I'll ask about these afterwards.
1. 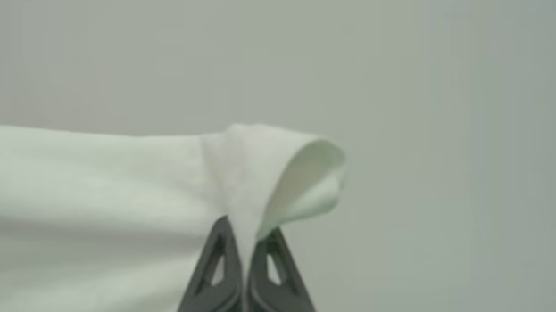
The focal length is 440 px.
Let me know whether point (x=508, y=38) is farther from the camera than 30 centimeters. yes
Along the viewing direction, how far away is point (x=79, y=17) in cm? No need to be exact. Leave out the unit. 32
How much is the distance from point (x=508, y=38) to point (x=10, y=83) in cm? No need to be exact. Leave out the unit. 39
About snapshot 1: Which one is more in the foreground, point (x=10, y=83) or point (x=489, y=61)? point (x=10, y=83)
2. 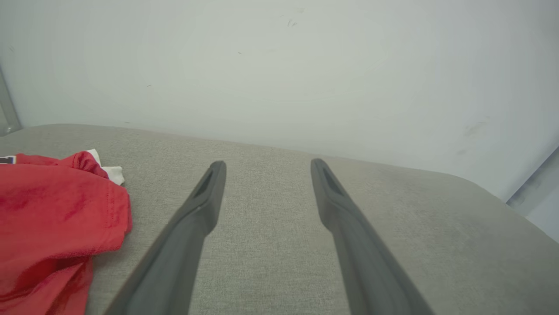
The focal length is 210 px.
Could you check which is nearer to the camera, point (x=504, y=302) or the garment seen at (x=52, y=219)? garment seen at (x=52, y=219)
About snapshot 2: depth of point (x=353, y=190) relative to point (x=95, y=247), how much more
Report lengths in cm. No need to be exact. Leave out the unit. 22
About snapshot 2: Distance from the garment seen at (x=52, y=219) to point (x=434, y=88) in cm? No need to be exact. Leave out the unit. 85
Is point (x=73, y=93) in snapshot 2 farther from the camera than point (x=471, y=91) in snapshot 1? yes
